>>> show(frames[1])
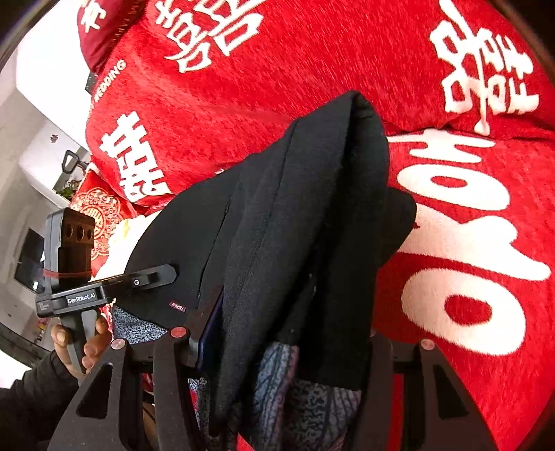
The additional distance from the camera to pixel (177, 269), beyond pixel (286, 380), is 0.12 m.
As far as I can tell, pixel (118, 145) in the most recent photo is 0.55 m from the camera.
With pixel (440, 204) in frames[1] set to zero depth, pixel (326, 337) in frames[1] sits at -0.09 m.
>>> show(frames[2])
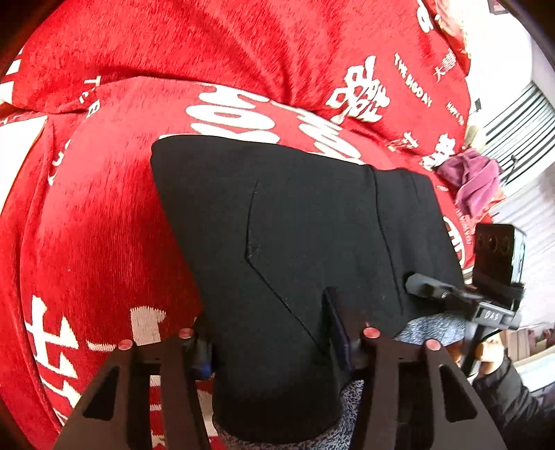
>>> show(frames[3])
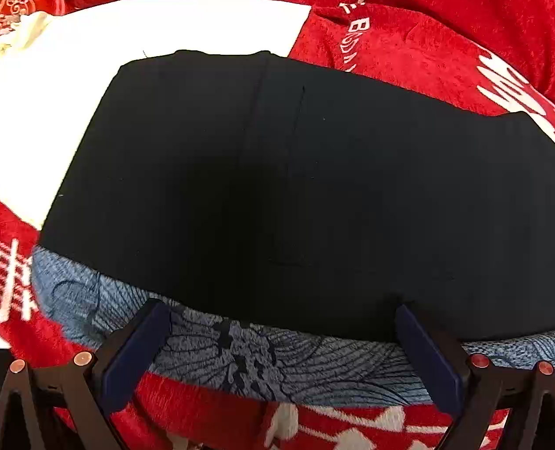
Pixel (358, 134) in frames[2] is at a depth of 0.51 m.
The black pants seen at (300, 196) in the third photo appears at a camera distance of 0.12 m.
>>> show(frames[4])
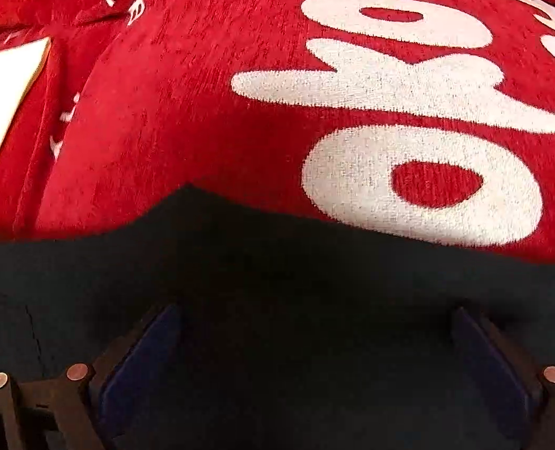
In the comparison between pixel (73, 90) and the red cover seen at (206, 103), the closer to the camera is the red cover seen at (206, 103).
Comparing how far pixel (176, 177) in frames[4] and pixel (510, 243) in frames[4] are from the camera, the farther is pixel (176, 177) in frames[4].
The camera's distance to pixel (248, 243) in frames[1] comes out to 0.09 m.
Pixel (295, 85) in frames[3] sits 0.14 m from the camera.
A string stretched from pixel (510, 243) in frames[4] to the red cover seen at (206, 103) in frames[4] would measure 0.17 m.
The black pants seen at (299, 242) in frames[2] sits 0.13 m from the camera.
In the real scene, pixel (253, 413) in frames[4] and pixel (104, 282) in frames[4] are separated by 0.08 m, point to point.
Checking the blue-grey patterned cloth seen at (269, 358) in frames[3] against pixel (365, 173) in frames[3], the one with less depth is the blue-grey patterned cloth seen at (269, 358) in frames[3].
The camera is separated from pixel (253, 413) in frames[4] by 0.10 m.
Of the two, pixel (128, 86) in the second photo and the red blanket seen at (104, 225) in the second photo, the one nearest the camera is the red blanket seen at (104, 225) in the second photo.
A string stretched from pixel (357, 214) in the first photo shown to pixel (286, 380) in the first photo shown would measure 0.07 m.
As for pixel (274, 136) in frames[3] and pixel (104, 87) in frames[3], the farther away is pixel (104, 87) in frames[3].
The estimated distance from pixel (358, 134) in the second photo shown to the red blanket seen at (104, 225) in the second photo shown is 0.59 m.
